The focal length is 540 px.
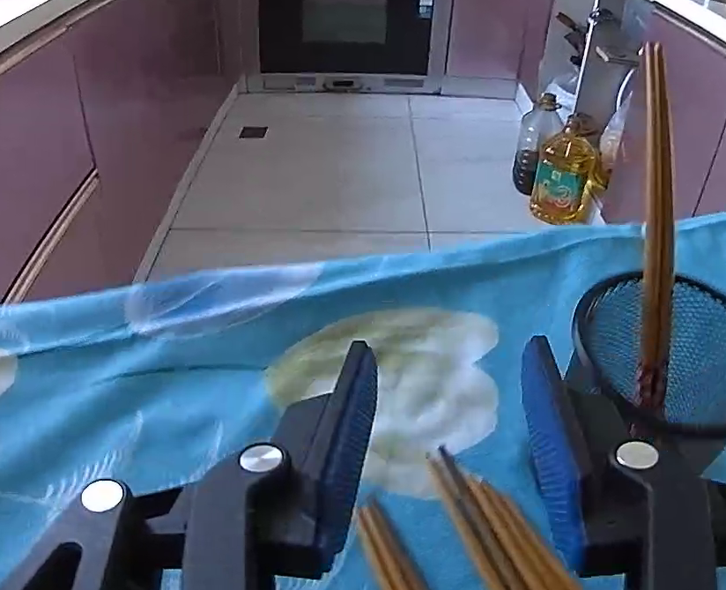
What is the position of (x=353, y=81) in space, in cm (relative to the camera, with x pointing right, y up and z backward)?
(-5.8, 94.7, -230.4)

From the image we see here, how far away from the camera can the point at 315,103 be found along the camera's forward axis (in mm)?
2251

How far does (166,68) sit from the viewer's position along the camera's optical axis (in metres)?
1.39

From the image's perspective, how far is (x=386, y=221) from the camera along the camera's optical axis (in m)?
1.64

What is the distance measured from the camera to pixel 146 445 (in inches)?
10.37

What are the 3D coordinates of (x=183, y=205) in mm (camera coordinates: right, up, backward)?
(-587, 273, -1681)

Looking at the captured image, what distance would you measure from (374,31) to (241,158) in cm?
83.5

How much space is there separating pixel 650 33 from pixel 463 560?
132.2 cm

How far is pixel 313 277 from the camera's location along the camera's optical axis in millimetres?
343

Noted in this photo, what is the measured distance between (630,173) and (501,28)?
3.772ft

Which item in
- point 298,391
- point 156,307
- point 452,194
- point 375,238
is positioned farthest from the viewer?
point 452,194

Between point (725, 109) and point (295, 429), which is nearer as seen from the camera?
point (295, 429)

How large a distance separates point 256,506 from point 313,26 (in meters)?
2.38

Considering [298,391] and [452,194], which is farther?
[452,194]

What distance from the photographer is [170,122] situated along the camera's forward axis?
149.0cm

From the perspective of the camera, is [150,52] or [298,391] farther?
[150,52]

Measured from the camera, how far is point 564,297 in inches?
13.50

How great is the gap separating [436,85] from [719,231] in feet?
6.93

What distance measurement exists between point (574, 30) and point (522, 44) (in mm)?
572

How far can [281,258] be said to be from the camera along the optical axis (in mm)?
1515

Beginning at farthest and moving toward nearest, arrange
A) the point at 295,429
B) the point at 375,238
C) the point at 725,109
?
the point at 375,238
the point at 725,109
the point at 295,429

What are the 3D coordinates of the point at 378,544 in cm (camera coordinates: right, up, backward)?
(0.3, -11.5, -23.1)

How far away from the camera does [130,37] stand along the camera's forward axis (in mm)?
1115
